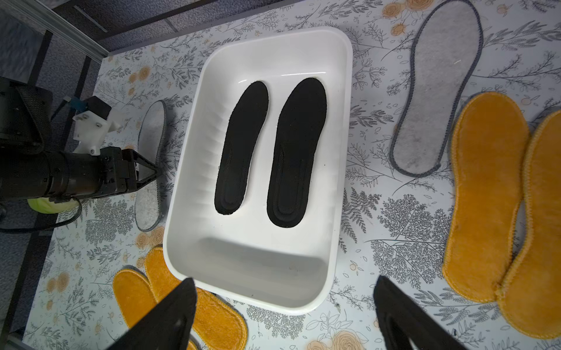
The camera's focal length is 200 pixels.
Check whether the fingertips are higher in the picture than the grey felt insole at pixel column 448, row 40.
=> No.
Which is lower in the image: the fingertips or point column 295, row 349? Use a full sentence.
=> Point column 295, row 349 is lower in the image.
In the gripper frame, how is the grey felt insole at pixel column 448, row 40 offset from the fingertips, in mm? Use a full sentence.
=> Measured from the fingertips in the tool frame, the grey felt insole at pixel column 448, row 40 lies 239 mm to the right, 126 mm up and 276 mm forward.
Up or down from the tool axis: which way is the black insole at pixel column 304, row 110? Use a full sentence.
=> For pointing at the black insole at pixel column 304, row 110, the required vertical shift in the tool frame is up.
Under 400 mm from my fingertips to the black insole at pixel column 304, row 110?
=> Yes
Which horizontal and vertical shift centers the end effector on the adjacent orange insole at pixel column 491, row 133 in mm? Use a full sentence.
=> Centering the claw on the adjacent orange insole at pixel column 491, row 133 means moving it 257 mm to the right and 25 mm up.
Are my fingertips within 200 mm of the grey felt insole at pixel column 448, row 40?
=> No
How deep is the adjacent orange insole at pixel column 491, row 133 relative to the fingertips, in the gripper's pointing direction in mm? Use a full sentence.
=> The forward offset of the adjacent orange insole at pixel column 491, row 133 from the gripper's fingertips along the tool axis is 179 mm.
